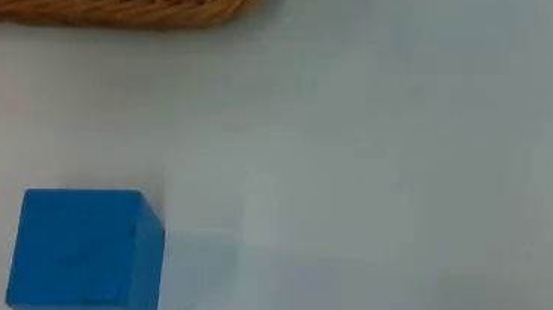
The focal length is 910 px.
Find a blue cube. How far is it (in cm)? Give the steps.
Pixel: (89, 247)
Opposite edges: (12, 259), (161, 262)
Span in pixels = √((161 − 12)² + (262 − 259)²) = 149 px
Actual span ≈ 6.4 cm
Depth = focal length × actual span / span in pixels = 910 × 6.4 / 149 = 39.1 cm
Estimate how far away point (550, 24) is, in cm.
45.0
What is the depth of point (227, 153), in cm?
43.5
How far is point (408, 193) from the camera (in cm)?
42.0
